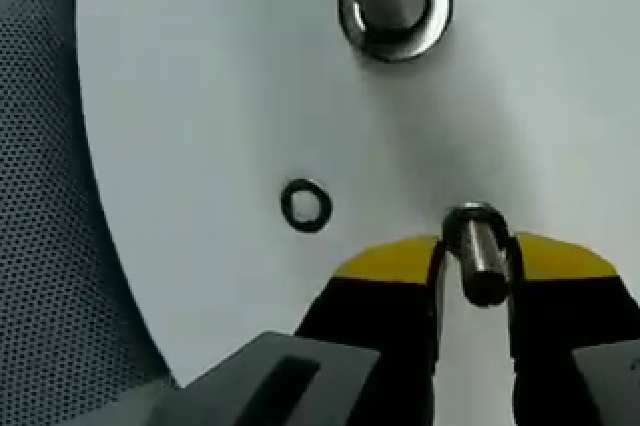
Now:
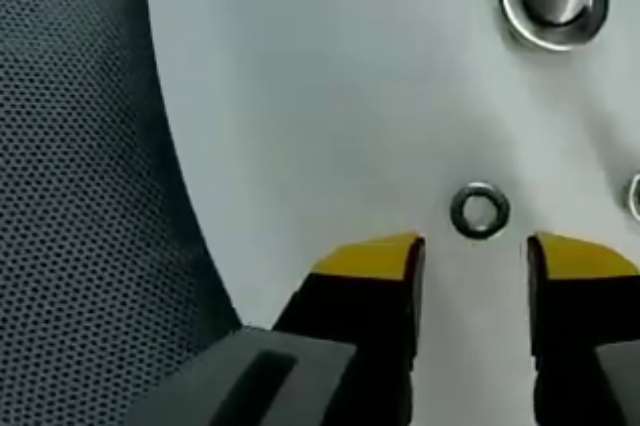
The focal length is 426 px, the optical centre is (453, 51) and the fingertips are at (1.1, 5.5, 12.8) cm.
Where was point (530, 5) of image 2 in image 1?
[365, 18]
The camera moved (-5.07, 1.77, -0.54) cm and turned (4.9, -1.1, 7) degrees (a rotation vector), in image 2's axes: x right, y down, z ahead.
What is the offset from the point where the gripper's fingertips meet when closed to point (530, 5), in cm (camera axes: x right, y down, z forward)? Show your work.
Match in image 1: (365, 18)
Lens distortion: small
Without the rotation = (365, 18) rotated by (-4.9, 1.1, -7) degrees = (373, 65)
Parallax in x = 373 - 530 = -157 px
Pixels from centre = 373 - 453 = -80 px
Depth = (focal length × move right - pixels from centre × move ahead) / parallax = (426 × (-5.07) - (-80) × (-0.54)) / (-157) = (-2159.82 - 43.2) / (-157) = -2203.02 / (-157) = 14.0 cm
Right of the camera = (x - centre x) × depth / focal length = (530 - 453) × 14.0 / 426 = 2.5 cm
Down from the camera = (y - centre y) × depth / focal length = (5 - 51) × 14.0 / 426 = -1.5 cm
Offset = (right, down, depth) - fingertips = (2.5, -1.5, 14.0) - (1.1, 5.5, 12.8) = (1.4, -7.0, 1.2) cm
Is that point where the fingertips would close? no
